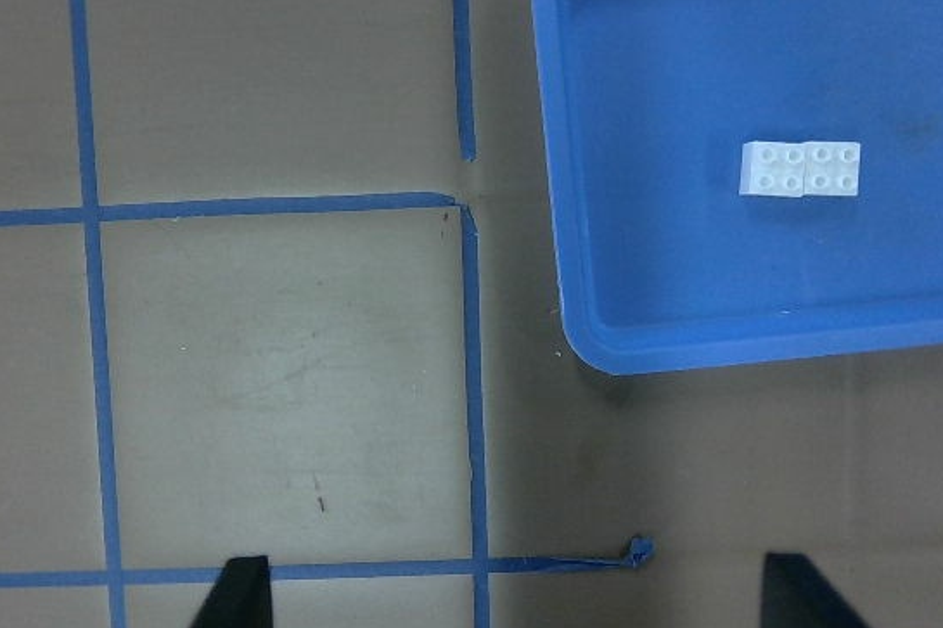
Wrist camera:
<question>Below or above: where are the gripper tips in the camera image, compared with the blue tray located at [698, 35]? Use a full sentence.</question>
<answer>The gripper tips appear below the blue tray located at [698, 35] in the camera image.</answer>
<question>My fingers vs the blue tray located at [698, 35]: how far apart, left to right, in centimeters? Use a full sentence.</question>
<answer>The lateral move that lines the hand up with the blue tray located at [698, 35] is 13.7 cm to the right.</answer>
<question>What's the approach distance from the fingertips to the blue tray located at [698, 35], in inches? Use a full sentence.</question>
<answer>Ignoring sideways offset, the blue tray located at [698, 35] is ahead of the fingertips along the gripper's axis by 14.1 in.</answer>
